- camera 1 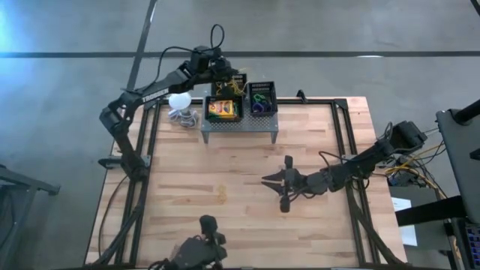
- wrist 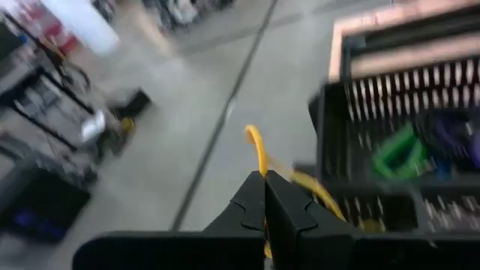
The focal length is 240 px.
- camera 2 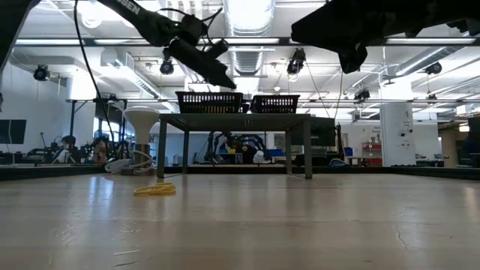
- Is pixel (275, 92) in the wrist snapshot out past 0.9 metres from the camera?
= Yes
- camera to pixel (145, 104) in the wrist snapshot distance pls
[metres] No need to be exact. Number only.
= 2.8
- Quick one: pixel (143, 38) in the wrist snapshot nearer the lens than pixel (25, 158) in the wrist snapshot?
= No
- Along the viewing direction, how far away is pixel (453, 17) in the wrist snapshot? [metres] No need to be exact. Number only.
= 0.5
